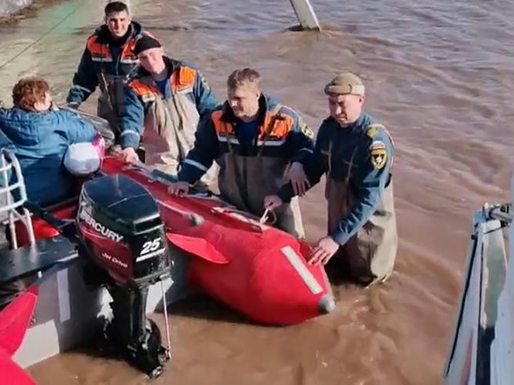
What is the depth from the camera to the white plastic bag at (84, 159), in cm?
453.5
